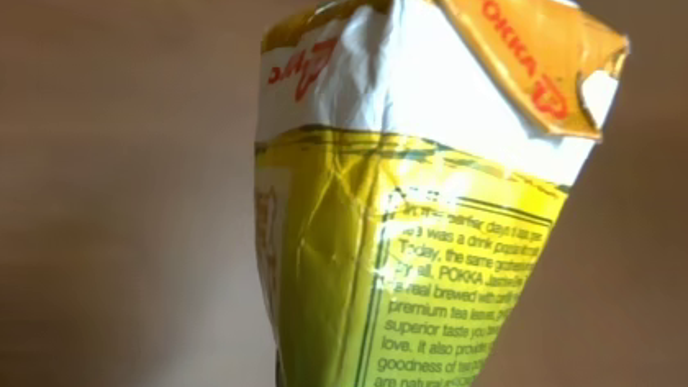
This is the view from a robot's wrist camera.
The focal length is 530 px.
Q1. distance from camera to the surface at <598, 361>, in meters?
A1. around 0.543 meters

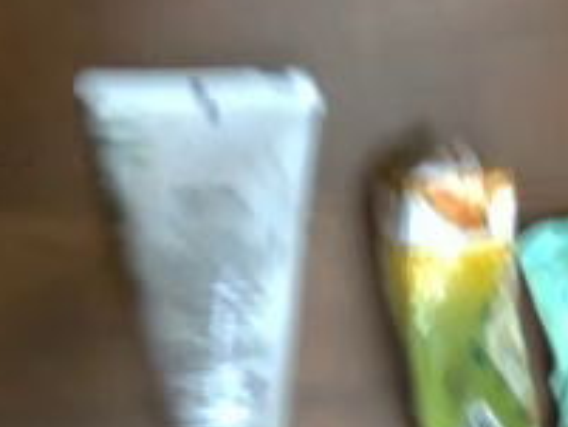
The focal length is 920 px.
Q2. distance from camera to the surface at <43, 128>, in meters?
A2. around 0.331 meters

